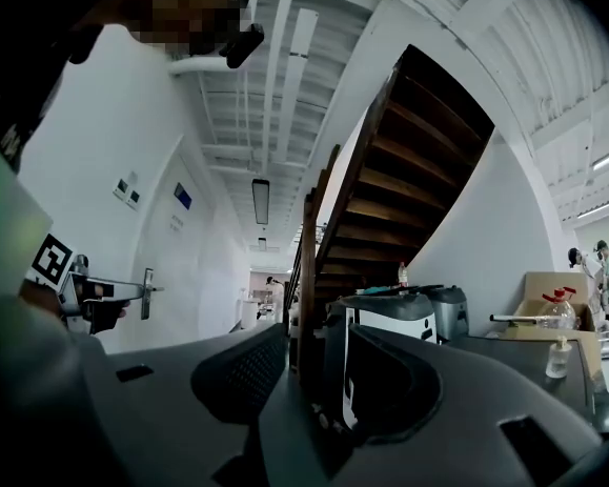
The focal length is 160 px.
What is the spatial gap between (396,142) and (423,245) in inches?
49.52

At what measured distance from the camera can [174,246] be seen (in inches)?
43.89

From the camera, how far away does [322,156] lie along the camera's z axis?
1426 millimetres

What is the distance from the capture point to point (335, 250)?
161.4 cm

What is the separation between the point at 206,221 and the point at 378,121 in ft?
6.30

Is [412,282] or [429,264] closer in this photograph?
[429,264]

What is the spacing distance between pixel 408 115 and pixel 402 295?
125.1cm

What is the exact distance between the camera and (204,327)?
1699 millimetres

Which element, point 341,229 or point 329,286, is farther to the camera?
point 329,286

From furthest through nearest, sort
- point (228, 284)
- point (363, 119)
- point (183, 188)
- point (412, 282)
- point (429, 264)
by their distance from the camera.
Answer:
point (228, 284) > point (412, 282) > point (429, 264) > point (183, 188) > point (363, 119)

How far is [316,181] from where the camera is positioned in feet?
5.94

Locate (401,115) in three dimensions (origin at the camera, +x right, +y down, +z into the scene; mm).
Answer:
(646, -887, 803)

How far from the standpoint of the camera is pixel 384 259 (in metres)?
1.75

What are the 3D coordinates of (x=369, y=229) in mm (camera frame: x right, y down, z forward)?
(659, -141, 1529)

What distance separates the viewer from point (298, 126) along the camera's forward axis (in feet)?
4.44

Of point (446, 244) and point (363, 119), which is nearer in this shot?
point (363, 119)

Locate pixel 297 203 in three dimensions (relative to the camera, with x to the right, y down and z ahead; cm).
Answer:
(-12.0, -63.6, 248.7)

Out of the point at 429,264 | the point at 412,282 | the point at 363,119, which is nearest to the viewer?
the point at 363,119

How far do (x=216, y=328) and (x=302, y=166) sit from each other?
8.411 feet

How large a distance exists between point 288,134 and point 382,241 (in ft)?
4.41

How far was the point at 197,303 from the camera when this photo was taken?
1546 millimetres

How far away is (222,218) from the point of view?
225.7cm

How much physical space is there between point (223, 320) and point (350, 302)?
256.8 cm
